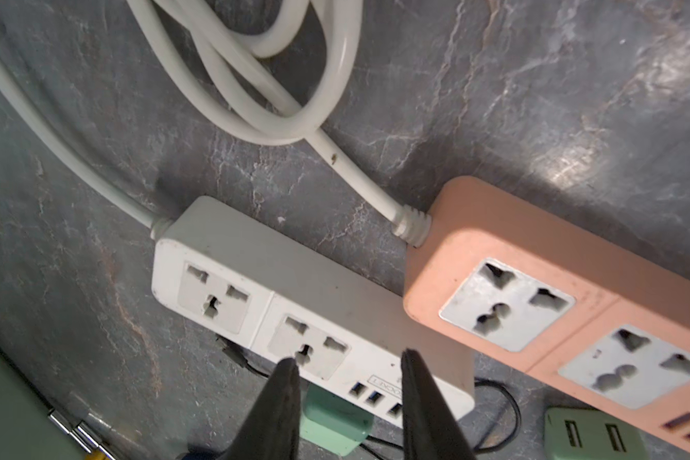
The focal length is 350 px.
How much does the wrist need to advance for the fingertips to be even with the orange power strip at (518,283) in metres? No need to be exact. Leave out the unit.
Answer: 0.03
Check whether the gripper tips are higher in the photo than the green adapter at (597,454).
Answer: Yes
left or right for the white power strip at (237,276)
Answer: left
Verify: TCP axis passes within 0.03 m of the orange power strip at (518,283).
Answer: No
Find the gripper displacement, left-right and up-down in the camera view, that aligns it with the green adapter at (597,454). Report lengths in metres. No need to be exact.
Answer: right 0.12 / down 0.09
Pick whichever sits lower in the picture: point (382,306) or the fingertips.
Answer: The fingertips
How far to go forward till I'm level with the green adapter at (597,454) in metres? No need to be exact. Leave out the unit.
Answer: 0.04
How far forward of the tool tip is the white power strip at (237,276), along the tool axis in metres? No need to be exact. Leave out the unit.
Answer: 0.06
